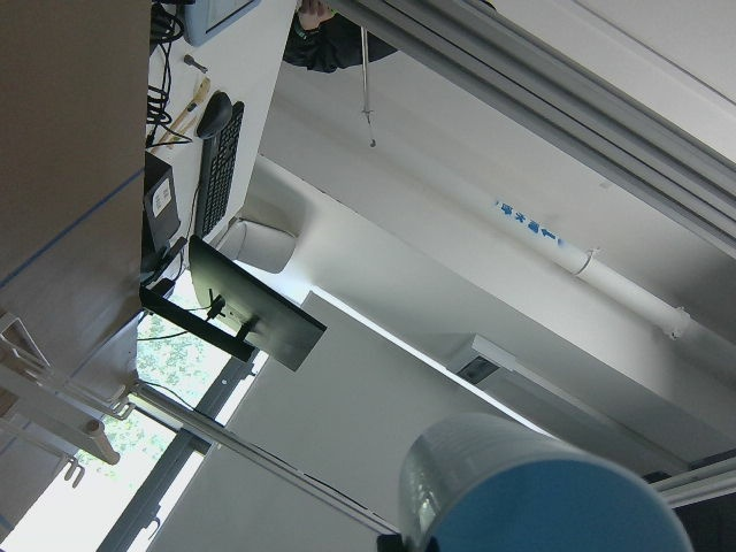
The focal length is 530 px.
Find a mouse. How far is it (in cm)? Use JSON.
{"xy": [219, 112], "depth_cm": 110.7}
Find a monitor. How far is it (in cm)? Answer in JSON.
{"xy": [265, 319], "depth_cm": 114.9}
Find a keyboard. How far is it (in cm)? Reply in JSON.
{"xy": [219, 148], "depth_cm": 124.8}
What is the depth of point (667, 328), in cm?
259.1
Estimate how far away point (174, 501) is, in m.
2.454
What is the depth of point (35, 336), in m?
0.739
